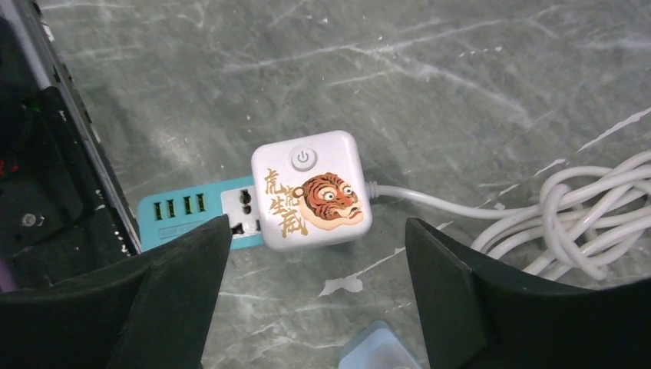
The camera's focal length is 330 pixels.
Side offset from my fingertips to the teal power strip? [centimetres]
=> Left by 10.4 cm
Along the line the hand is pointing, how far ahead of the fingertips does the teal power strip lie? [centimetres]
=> Approximately 5.3 cm
